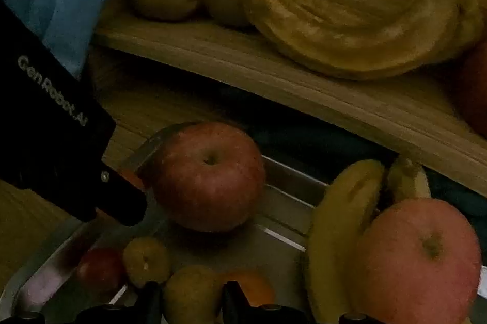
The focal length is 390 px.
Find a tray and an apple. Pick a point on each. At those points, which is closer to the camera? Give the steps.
Tray: pixel (269, 245), depth ≈ 23.4 cm
Apple: pixel (208, 171), depth ≈ 20.2 cm
Depths: 20.2 < 23.4
Closer to the camera: apple
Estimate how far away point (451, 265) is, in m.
0.128
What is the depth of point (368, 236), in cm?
15.5
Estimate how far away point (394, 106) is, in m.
0.219
